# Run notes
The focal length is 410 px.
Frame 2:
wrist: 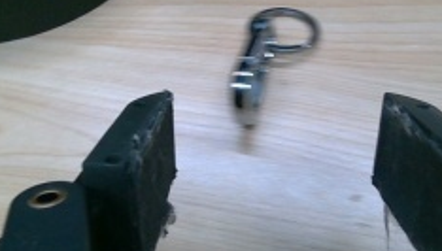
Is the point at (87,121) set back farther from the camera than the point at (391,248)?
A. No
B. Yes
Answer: B.
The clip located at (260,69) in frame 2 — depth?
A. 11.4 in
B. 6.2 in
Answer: B.
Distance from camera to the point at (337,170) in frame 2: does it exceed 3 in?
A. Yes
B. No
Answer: A.
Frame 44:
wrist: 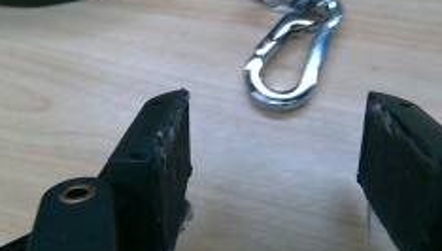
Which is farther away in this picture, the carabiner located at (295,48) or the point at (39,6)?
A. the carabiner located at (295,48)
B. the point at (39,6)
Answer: B.
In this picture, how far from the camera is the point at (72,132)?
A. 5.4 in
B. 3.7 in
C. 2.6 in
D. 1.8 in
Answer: A.
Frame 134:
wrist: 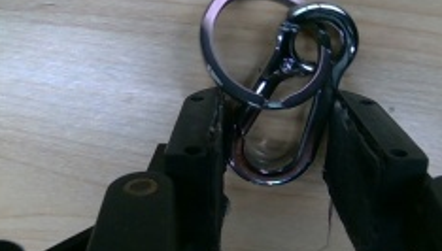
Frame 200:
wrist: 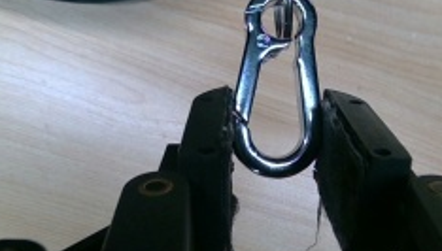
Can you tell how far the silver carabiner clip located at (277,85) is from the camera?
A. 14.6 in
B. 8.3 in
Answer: B.
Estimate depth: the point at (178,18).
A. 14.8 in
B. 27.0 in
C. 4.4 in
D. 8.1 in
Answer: D.
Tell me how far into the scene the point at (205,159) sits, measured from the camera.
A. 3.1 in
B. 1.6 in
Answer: A.
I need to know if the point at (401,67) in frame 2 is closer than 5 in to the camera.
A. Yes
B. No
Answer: B.
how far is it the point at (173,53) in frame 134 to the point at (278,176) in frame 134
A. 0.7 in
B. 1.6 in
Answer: B.
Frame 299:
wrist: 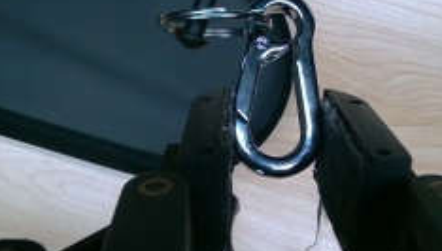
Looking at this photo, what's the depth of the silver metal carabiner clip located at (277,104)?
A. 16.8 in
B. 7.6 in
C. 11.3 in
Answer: C.
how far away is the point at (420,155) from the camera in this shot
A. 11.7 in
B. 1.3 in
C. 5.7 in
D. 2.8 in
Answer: A.
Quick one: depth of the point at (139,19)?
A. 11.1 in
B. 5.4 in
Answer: A.
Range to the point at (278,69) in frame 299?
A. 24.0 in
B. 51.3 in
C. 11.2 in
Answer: C.
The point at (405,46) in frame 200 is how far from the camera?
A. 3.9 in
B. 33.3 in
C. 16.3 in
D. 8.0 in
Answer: D.
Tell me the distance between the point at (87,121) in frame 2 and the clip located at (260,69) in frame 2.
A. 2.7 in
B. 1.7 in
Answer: A.
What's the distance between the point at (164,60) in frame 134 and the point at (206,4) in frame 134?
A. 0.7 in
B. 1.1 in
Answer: A.
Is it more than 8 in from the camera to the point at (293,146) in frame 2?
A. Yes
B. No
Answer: B.
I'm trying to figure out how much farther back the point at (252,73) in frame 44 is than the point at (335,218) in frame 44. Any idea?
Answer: 0.9 in.
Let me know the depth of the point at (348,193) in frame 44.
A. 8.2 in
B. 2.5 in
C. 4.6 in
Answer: C.
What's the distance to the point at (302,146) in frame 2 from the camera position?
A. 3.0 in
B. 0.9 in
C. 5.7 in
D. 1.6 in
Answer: C.
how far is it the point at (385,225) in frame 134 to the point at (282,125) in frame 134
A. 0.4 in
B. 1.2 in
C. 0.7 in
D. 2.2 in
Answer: B.
